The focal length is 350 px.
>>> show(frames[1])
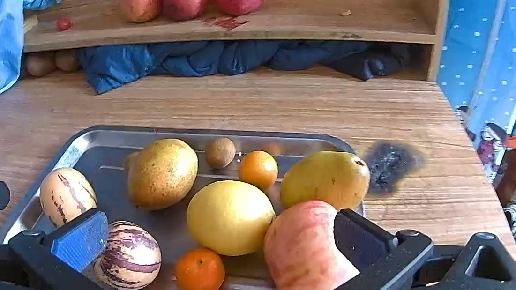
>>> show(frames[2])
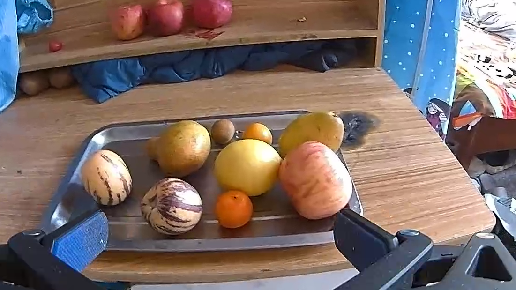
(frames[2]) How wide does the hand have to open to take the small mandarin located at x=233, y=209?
Approximately 33 mm.
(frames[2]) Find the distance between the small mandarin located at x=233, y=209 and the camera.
Somewhere near 290 mm.
